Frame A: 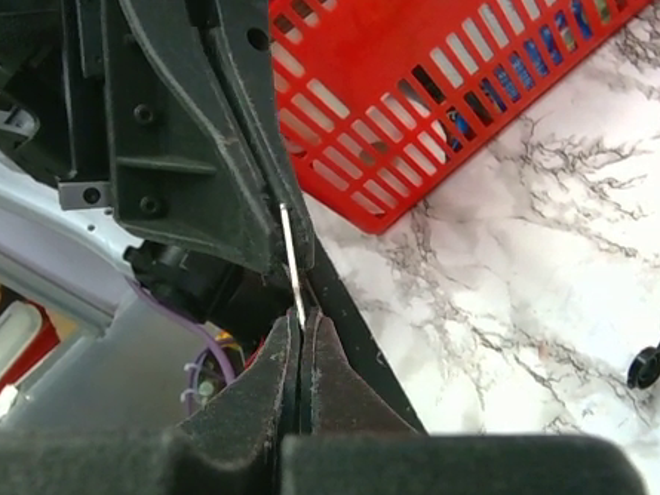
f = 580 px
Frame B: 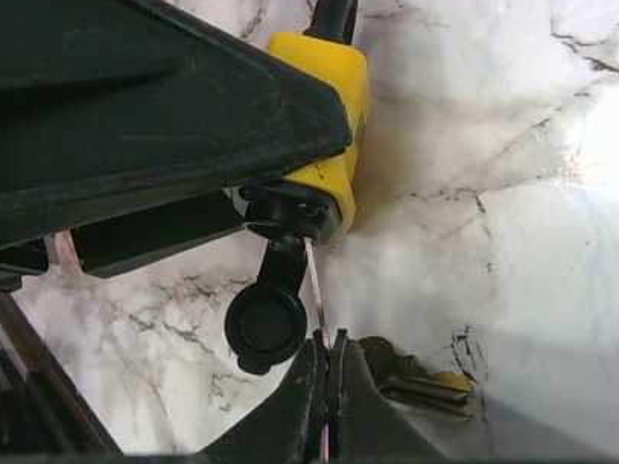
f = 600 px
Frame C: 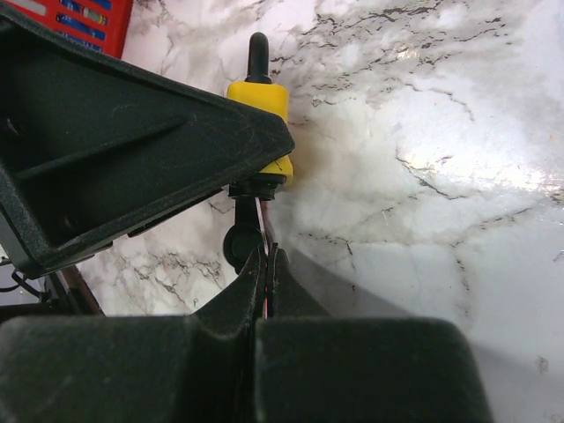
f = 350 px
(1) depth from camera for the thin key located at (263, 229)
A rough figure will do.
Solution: 164mm.
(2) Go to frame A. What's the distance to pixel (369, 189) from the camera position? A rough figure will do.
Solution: 490mm.
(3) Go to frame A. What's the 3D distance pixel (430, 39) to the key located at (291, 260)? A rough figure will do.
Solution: 319mm.
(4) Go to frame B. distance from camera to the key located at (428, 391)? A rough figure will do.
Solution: 139mm.
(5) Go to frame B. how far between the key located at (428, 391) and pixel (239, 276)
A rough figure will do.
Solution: 100mm.
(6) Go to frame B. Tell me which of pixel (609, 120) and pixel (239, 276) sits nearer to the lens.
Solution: Pixel (609, 120).
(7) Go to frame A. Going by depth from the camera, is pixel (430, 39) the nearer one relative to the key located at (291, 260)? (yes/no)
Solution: No.
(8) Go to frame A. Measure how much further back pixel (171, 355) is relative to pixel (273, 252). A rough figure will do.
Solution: 502mm.
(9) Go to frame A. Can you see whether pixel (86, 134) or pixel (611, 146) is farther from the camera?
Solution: Pixel (611, 146).
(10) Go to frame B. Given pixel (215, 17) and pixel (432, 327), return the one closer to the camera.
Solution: Pixel (432, 327).
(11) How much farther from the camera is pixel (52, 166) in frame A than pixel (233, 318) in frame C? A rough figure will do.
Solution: 229mm.
